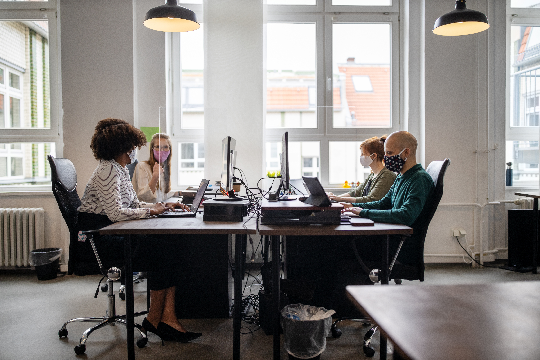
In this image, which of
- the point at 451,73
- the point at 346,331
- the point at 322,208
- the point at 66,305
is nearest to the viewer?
the point at 322,208

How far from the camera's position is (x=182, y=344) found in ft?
6.97

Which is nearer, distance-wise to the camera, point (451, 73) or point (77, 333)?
point (77, 333)

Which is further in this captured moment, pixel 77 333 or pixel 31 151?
pixel 31 151

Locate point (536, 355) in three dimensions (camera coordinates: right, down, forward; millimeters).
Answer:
(435, 287, 569)

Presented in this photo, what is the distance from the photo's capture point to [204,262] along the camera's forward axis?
8.14 feet

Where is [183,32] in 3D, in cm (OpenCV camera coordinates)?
(-101, -172, 407)

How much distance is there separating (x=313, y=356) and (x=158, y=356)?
88 centimetres

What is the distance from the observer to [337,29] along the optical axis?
13.1ft

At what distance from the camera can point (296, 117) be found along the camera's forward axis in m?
4.02

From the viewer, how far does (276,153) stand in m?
3.97

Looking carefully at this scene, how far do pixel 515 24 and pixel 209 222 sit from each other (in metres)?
4.13

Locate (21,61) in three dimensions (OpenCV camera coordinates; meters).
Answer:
(-2.69, -1.27, 3.77)

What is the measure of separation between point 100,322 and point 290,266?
1.35 metres

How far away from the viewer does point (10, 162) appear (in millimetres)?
3777

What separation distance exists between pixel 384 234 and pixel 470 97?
8.90 feet

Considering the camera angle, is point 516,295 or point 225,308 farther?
point 225,308

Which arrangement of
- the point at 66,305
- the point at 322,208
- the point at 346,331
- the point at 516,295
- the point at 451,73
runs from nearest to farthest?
the point at 516,295, the point at 322,208, the point at 346,331, the point at 66,305, the point at 451,73

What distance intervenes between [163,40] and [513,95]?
156 inches

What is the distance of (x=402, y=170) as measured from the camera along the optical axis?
2.21 metres

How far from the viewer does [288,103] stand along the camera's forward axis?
4.01m

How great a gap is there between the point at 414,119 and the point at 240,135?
1947 millimetres

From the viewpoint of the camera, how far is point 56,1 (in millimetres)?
3658
